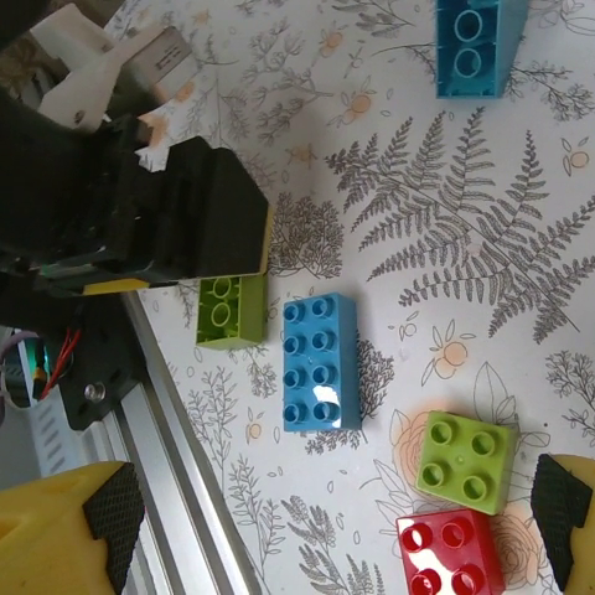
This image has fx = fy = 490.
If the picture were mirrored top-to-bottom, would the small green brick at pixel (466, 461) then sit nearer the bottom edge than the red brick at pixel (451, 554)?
Yes.
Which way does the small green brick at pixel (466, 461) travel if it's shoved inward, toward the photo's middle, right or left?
Left.
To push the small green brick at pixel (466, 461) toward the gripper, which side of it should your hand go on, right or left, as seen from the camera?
Right.
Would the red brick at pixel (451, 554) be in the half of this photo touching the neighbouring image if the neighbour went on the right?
Yes.
